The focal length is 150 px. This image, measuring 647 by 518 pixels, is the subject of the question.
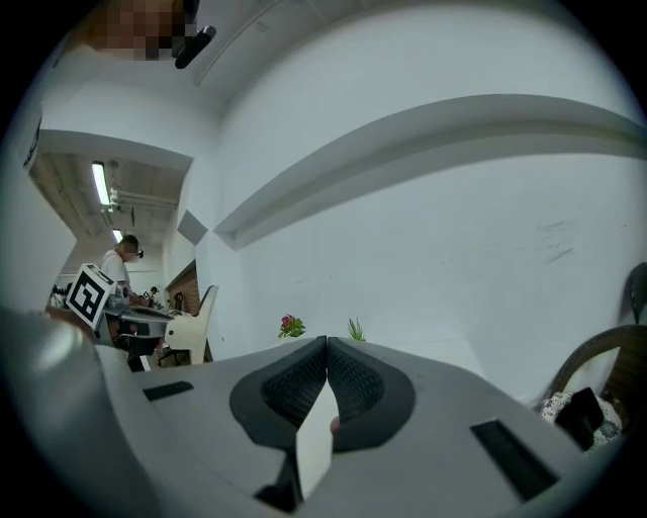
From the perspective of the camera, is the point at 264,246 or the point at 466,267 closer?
the point at 466,267

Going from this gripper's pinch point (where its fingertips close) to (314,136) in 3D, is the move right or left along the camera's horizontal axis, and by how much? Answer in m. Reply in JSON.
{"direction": "left", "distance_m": 0.032}

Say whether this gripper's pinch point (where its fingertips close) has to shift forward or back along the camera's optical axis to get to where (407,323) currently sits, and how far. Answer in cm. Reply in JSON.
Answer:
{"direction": "forward", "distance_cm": 39.0}

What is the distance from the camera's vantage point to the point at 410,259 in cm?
49.6

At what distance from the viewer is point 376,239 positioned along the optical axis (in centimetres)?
55.9

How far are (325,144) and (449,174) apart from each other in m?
0.46

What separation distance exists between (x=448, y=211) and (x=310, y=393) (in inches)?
23.92

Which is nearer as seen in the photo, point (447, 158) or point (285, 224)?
point (447, 158)

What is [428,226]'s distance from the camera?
46.5 cm

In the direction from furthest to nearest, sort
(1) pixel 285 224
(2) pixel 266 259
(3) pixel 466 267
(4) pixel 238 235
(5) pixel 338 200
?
(4) pixel 238 235
(2) pixel 266 259
(1) pixel 285 224
(5) pixel 338 200
(3) pixel 466 267

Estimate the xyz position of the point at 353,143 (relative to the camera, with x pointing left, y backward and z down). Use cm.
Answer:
(-10.6, -48.5, -44.2)

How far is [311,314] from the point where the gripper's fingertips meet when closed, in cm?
64.0

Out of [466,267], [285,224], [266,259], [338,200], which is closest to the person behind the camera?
[466,267]

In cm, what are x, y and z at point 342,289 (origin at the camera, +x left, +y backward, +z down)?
(-7.2, -63.2, 12.2)

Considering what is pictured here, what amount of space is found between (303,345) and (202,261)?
4.320ft

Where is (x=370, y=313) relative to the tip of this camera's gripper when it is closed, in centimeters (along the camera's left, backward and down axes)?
(-18.6, -46.3, 15.2)

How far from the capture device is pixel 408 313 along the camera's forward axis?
496 mm

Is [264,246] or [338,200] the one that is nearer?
[338,200]

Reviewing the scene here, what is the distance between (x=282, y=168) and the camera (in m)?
0.58

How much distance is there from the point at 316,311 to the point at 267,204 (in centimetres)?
65.2

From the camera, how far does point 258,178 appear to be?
673mm

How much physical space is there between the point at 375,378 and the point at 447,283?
53.7cm

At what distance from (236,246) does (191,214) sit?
0.40m

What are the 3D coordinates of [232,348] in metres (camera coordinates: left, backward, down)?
(0.669, -0.913, 0.631)

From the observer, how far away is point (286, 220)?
798 millimetres

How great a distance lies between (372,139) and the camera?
0.47m

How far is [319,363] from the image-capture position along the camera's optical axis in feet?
0.31
